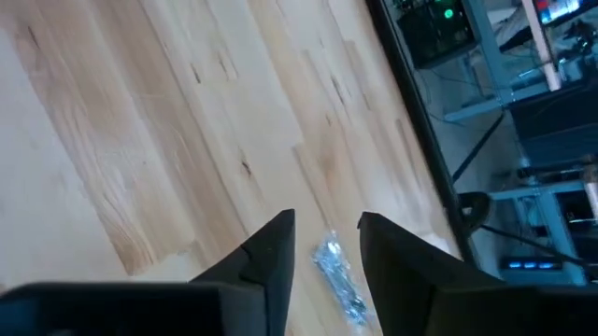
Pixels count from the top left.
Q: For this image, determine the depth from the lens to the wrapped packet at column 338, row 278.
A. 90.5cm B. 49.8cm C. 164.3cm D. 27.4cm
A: D
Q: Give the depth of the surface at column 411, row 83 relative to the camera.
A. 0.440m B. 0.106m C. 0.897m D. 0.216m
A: A
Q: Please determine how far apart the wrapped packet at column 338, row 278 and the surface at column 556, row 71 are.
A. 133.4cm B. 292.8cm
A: B
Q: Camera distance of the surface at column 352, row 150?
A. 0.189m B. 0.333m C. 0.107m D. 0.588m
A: B
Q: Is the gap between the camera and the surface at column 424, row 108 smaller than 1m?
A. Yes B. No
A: A
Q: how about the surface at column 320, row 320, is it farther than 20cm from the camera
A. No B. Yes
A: B
